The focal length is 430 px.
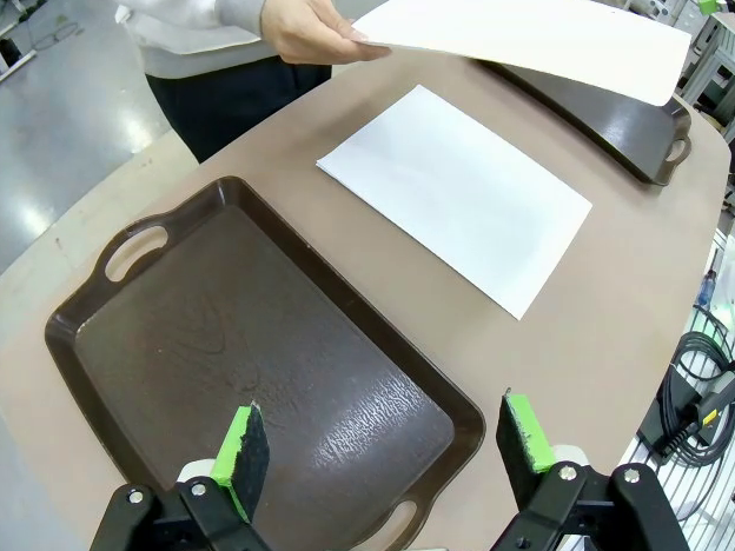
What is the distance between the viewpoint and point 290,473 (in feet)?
1.150

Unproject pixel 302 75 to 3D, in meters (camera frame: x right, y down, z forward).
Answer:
(-0.104, -0.318, 0.622)

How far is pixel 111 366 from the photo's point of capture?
1.231 feet

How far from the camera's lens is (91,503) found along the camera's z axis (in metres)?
0.316

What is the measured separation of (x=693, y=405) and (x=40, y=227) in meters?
2.134

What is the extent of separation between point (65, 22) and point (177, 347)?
3219mm

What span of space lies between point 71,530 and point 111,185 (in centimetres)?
156.3

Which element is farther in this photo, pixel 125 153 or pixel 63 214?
pixel 125 153

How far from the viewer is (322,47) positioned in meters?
0.328

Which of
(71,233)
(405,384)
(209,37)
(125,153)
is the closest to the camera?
(405,384)

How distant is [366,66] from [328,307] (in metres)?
0.382

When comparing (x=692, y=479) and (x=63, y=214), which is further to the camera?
(x=63, y=214)

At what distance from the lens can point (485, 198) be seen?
1.623 ft

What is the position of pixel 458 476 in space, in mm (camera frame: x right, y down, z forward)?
(86, 189, 363)

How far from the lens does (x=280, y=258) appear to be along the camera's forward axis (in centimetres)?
43.7

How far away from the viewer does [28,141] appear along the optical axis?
160.5 centimetres

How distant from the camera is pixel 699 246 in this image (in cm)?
50.4

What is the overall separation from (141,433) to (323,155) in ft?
1.220

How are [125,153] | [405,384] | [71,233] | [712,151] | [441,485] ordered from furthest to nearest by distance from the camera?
[125,153] → [71,233] → [712,151] → [405,384] → [441,485]

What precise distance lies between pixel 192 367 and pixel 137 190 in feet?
4.677

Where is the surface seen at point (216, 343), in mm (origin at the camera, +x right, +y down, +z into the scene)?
(-148, 66, 396)

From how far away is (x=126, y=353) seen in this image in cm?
38.2

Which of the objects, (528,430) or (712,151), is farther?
(712,151)
